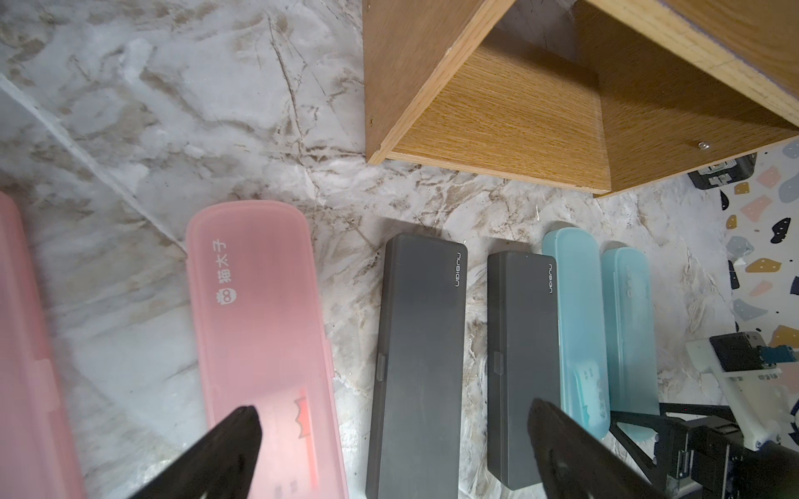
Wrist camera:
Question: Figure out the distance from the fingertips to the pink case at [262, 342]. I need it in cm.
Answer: 11.8 cm

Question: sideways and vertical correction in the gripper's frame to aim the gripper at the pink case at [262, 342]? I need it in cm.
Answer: left 8.4 cm, down 3.6 cm

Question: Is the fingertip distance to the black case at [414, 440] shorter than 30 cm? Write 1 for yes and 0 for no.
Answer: 1

